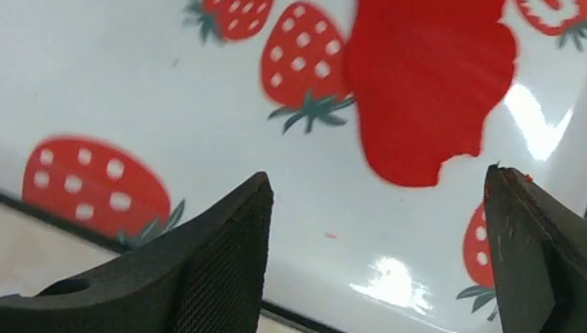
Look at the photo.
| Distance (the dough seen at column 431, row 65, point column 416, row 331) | 0.131 m |
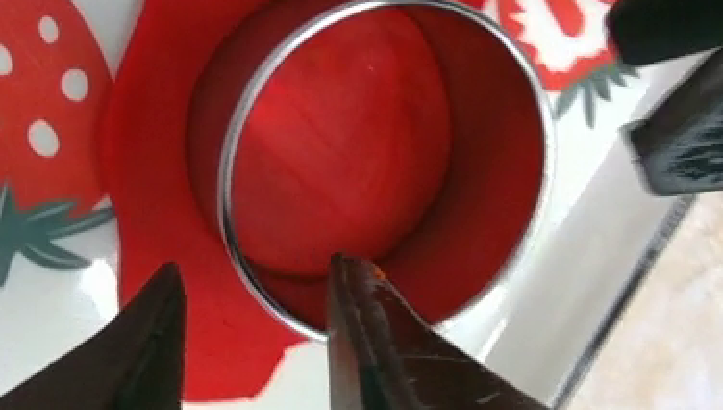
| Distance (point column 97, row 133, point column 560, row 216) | 0.124 m |
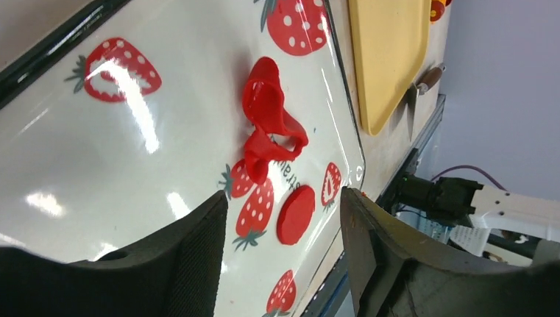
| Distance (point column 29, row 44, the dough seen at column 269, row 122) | 0.135 m |
